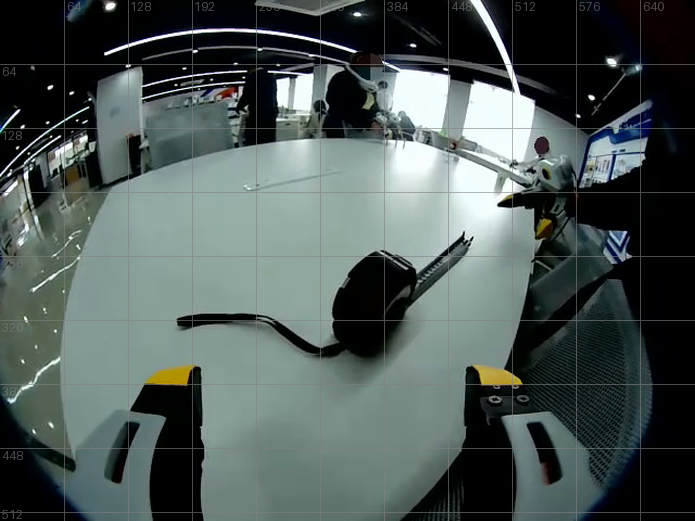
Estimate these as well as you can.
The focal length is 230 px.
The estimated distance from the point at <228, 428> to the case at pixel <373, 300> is 16 cm.
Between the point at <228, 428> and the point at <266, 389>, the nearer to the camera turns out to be the point at <228, 428>.
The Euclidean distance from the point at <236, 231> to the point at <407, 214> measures 35 cm.
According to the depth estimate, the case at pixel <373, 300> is 18 cm from the camera.
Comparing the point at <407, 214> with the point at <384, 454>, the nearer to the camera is the point at <384, 454>.
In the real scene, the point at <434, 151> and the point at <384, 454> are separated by 191 cm, point to point.
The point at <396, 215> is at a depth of 47 cm.
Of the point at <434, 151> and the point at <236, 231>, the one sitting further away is the point at <434, 151>.
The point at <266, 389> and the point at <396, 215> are 41 cm apart.
